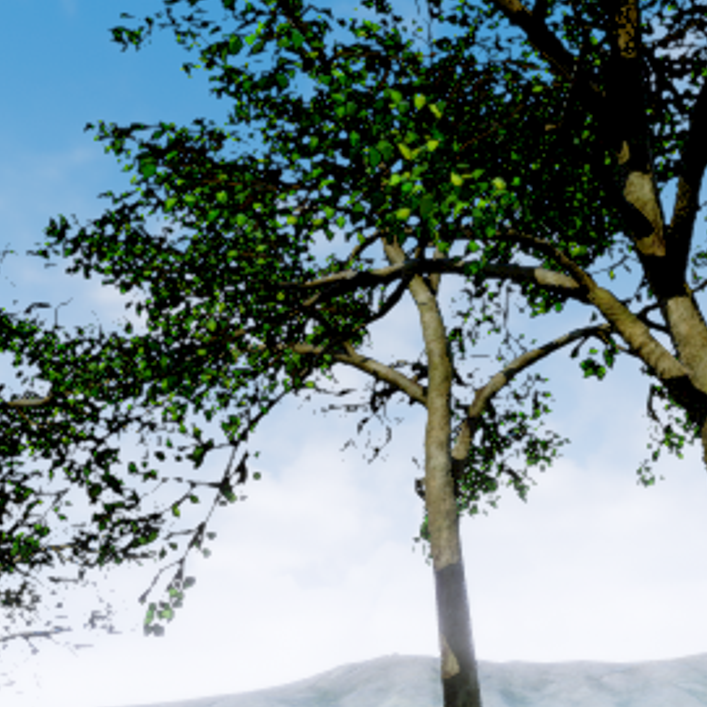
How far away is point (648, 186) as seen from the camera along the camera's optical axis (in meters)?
12.1

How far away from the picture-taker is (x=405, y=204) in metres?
7.30

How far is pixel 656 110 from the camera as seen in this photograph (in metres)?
9.91

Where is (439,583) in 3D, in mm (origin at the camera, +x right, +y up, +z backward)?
(2674, -6208, -24004)

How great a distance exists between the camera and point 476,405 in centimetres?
2649

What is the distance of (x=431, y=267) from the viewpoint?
45.6 ft

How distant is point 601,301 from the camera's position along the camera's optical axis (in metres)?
11.7

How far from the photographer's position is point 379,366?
2831cm

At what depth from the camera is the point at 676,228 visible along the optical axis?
36.1 feet

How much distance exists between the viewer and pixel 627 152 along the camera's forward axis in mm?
12388
